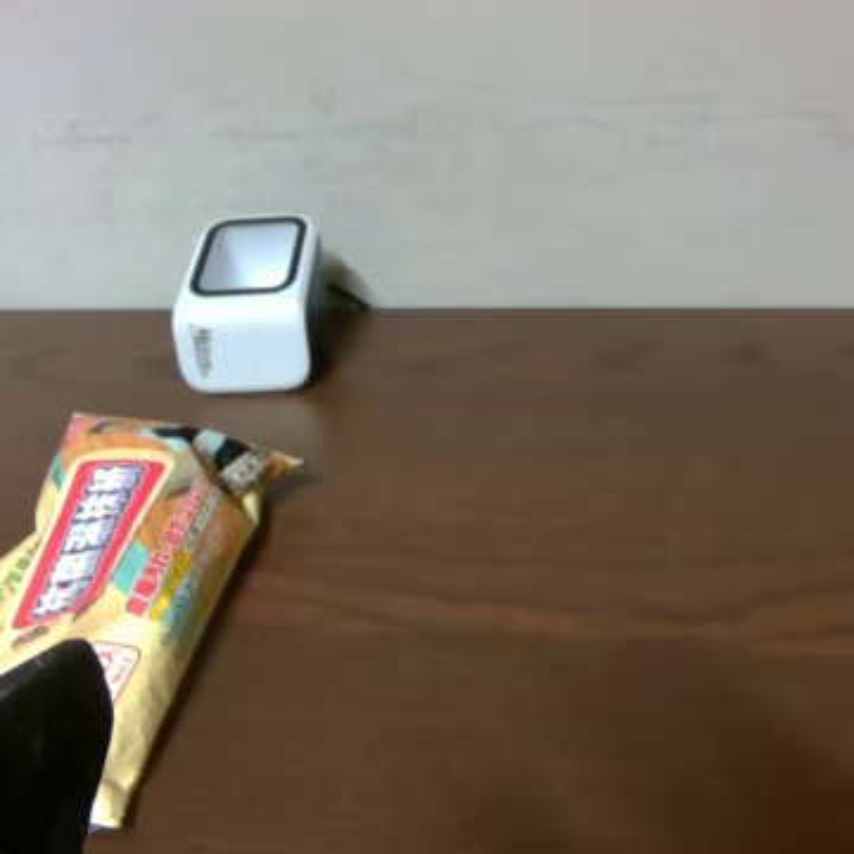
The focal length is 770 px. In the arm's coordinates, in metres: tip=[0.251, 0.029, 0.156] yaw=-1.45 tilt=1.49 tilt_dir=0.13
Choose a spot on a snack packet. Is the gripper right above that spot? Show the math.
Snack packet: at (110, 580)
Going straight down, the gripper lands: below the image
Offset right in the image ≈ -0.156 m
Offset up in the image ≈ 0.167 m
Image right, in the arm's axes = (cos(yaw), sin(yaw)) = (cos(-1.45), sin(-1.45)) = (0.121, -0.993)
Image up, in the arm's axes = (-sin(yaw), cos(yaw)) = (0.993, 0.121)
Move = offset right × image right + offset up × image up = -0.156 × (0.121, -0.993) + 0.167 × (0.993, 0.121) = (0.147, 0.175) m
Goal = tip + move = (0.251, 0.029) + (0.147, 0.175) = (0.398, 0.204) m
Length of the move = √(0.147² + 0.175²) = 0.229 m
Lined up (within 0.02 m)? 0.229 ≥ 0.02, so no
